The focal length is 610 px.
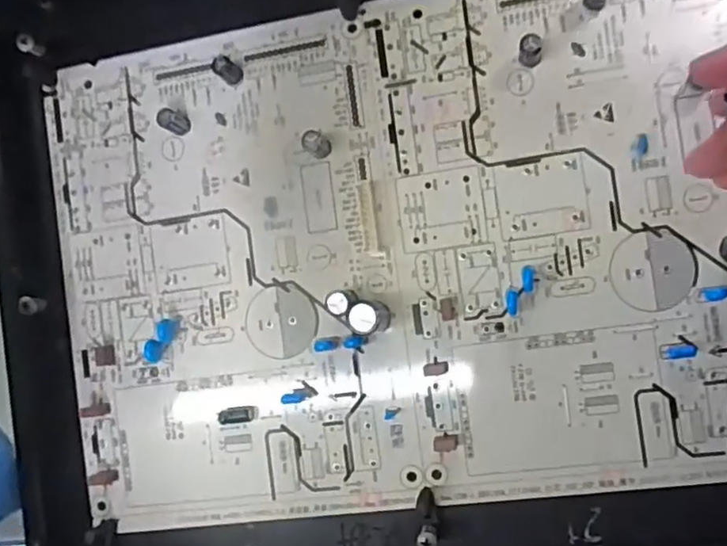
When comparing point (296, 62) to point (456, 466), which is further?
point (296, 62)

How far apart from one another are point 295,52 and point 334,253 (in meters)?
0.083

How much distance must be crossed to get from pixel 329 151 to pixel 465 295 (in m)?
0.078

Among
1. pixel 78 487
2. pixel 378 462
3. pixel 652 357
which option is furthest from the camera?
pixel 78 487

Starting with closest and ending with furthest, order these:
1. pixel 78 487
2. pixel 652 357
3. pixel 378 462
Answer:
pixel 652 357
pixel 378 462
pixel 78 487

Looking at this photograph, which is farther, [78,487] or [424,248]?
[78,487]

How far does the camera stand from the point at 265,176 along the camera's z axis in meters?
0.254

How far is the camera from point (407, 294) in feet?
0.779

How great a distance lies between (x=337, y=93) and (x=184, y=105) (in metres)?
0.066

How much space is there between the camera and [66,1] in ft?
0.885

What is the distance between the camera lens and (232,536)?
0.816 feet

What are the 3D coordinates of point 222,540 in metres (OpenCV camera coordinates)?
(-0.056, 0.109, 0.249)

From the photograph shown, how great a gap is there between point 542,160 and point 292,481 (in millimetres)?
159

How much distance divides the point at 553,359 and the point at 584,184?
0.217 ft

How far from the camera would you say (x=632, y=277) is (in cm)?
21.8

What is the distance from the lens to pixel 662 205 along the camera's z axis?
217 millimetres

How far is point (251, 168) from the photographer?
0.256m

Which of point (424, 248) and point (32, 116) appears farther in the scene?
point (32, 116)

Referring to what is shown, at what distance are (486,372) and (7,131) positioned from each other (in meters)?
0.225

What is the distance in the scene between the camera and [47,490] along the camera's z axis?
26.2cm

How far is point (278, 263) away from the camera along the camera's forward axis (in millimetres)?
250

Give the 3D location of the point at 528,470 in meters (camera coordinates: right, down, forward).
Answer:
(0.062, 0.074, 0.223)

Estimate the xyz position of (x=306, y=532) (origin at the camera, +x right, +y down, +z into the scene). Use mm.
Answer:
(-22, 104, 243)
